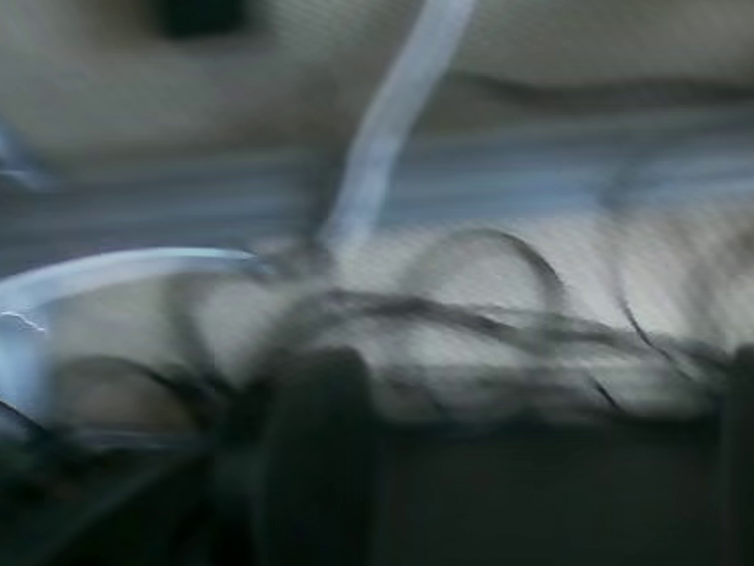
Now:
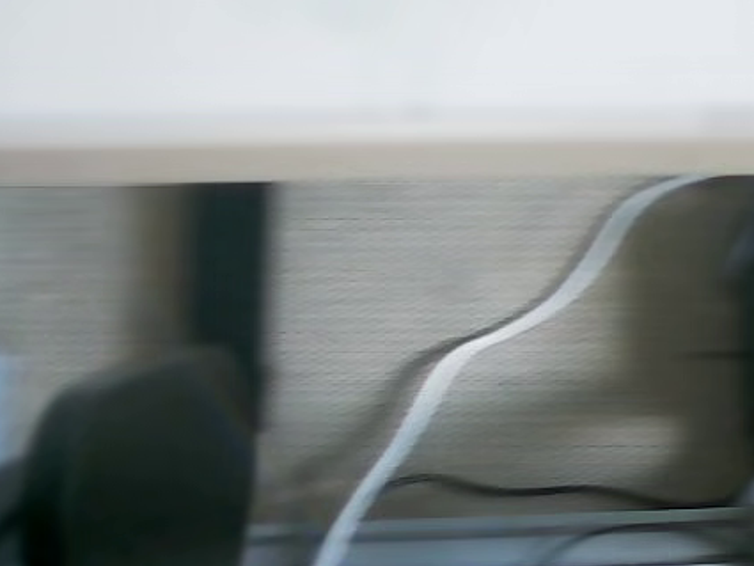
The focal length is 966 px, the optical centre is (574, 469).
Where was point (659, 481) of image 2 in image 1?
out of view
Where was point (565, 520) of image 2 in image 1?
[645, 121]
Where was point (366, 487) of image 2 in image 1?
[391, 90]
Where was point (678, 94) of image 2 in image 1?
out of view
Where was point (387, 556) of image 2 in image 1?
[427, 180]
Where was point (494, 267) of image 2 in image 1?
out of view
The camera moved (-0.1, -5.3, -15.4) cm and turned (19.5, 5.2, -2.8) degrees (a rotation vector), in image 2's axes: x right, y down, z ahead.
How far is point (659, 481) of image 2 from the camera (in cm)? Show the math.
In image 1: out of view, so can't triangulate
Depth ~ 97.2 cm
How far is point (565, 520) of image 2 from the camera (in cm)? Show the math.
In image 1: (645, 121)
Lens distortion: small
With the camera's turn undone = (645, 121) rotated by (-19.5, -5.2, 2.8) degrees = (563, 466)
Disparity in y = 466 - 520 = -54 px
Pixels from centre = 466 - 469 = -3 px
Depth = (focal length * move down - pixels from centre * move ahead) / disparity = (966 * (-5.3) - (-3) * (-15.4)) / (-54) = (-5119.8 - 46.2) / (-54) = -5166 / (-54) = 95.7 cm
